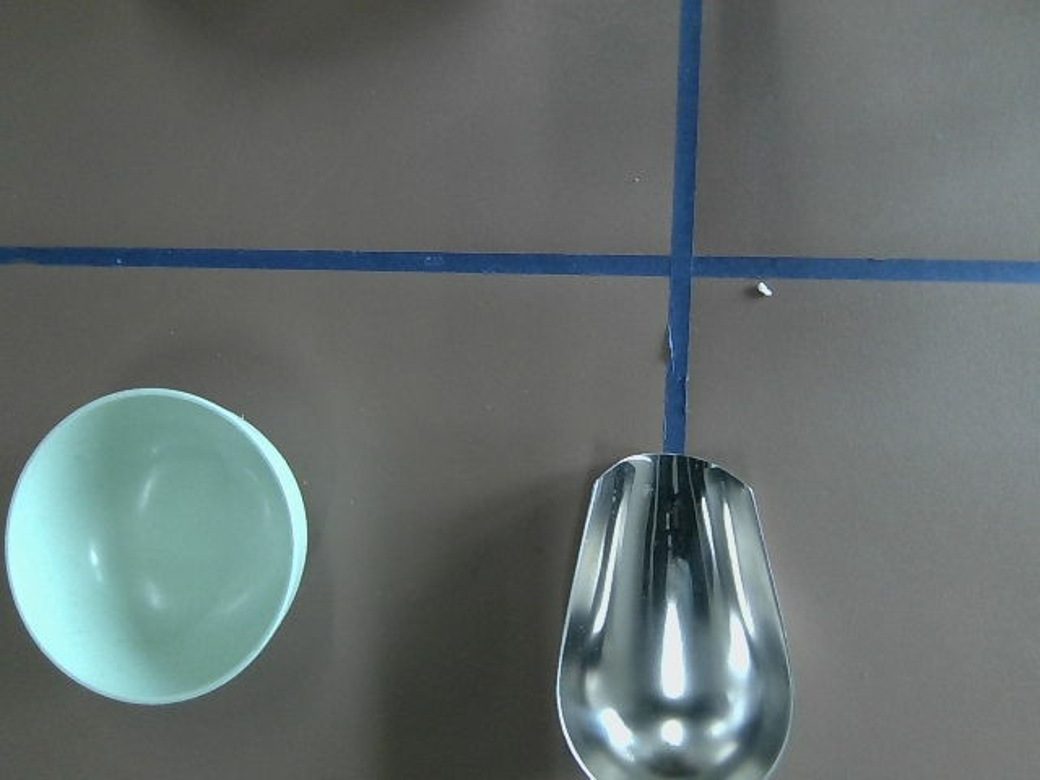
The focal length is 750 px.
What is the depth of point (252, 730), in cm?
37.0
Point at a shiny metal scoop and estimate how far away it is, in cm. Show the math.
Pixel: (675, 624)
Edges: (566, 616), (780, 616)
Apparent size = 780 − 566 = 214 px
True size ≈ 9.2 cm
Distance from the camera = focal length × true size ÷ apparent size = 750 × 9.2 ÷ 214 = 32.2 cm
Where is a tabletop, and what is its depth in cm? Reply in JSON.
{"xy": [408, 132], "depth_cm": 37.3}
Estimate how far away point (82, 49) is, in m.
0.40
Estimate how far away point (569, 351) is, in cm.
36.0
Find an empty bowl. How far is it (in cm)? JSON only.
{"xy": [155, 545], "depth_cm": 37.4}
